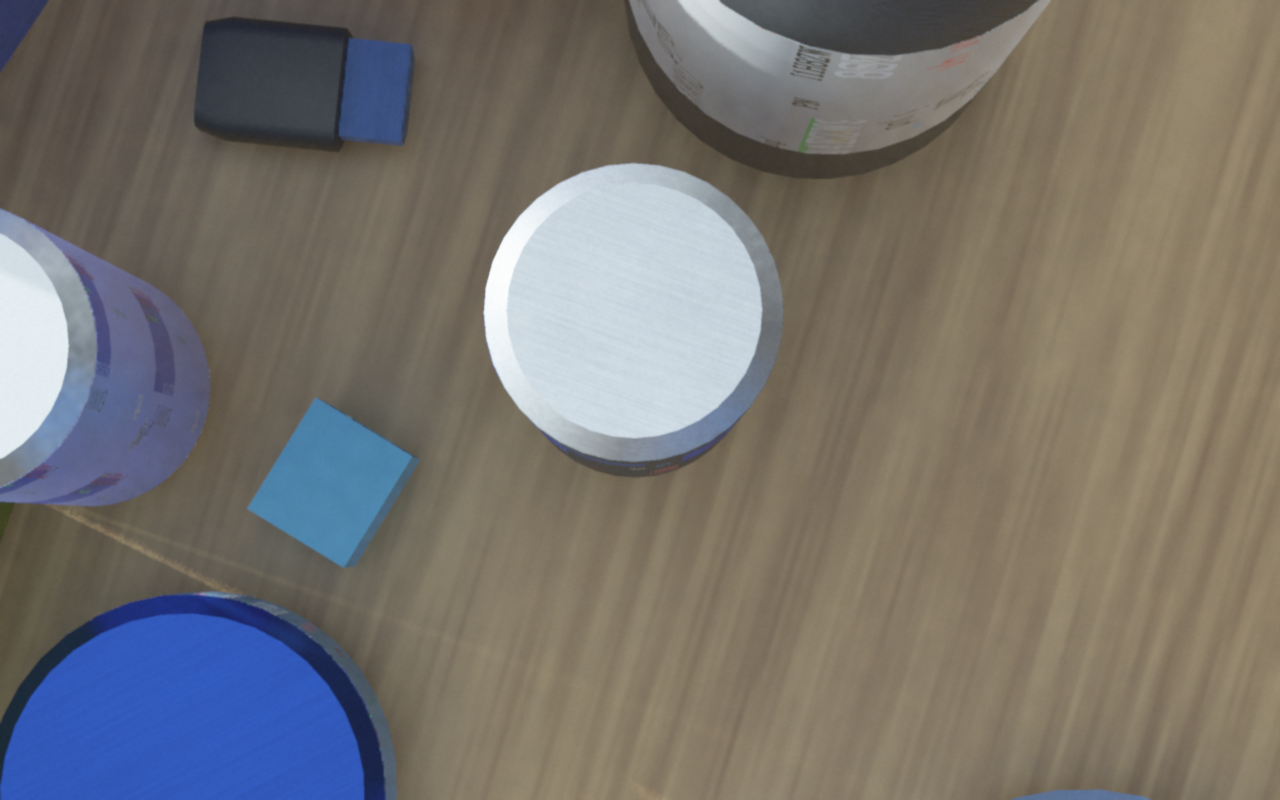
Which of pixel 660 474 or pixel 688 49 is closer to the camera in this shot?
pixel 688 49

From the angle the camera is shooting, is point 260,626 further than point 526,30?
No

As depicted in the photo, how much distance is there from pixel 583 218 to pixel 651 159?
13.8 cm

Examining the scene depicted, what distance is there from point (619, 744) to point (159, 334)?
0.466 ft

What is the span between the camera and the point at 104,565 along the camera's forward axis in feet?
1.957

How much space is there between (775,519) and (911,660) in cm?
4.4

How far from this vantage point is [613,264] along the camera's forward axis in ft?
1.527

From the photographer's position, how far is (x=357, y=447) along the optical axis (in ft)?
1.888

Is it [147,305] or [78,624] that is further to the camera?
[78,624]

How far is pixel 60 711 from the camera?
1.837 ft

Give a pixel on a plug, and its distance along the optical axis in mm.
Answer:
(301, 85), 586 mm

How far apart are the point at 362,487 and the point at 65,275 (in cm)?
12.2

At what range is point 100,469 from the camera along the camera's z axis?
518 mm

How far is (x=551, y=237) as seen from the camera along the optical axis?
1.528 feet

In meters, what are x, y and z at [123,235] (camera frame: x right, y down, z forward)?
(-0.117, -0.037, 0.600)

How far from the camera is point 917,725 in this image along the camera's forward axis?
0.595 m

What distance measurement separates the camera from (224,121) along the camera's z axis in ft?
1.921

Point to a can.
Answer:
(634,317)

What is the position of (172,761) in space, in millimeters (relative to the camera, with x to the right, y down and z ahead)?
(-99, 76, 559)
